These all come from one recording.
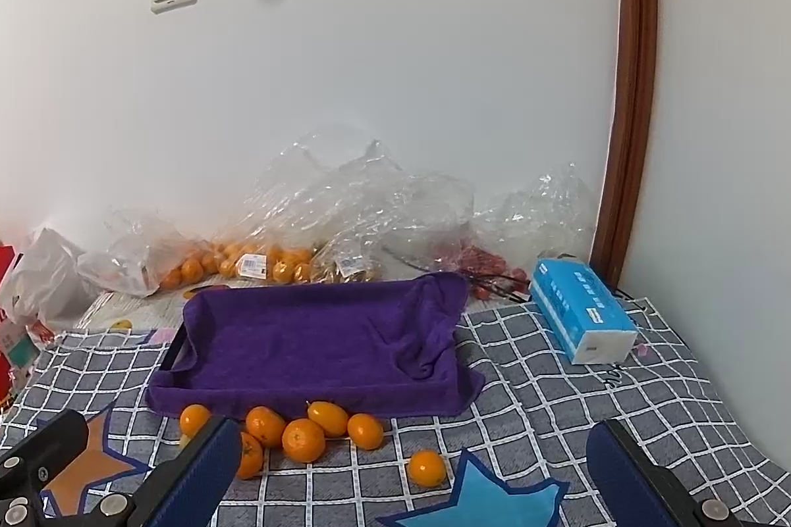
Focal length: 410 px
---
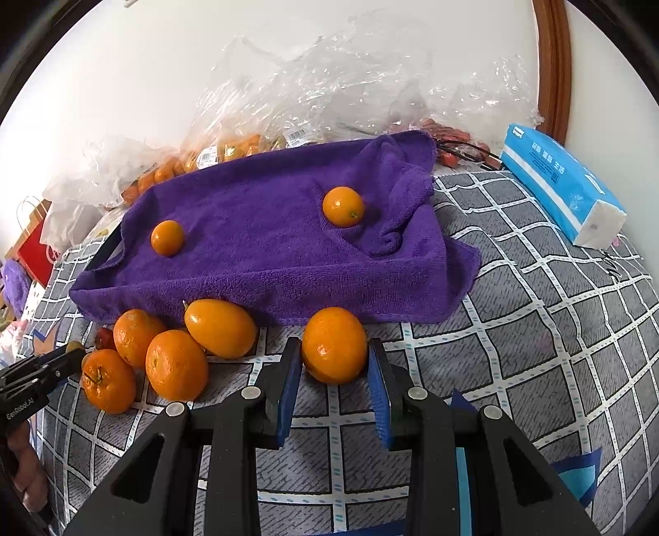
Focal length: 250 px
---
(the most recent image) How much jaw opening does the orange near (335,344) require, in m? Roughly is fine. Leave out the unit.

0.03

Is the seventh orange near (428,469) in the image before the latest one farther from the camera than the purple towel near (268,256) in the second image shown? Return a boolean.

true

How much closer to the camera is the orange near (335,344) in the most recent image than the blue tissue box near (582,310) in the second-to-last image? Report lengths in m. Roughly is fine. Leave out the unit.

0.35

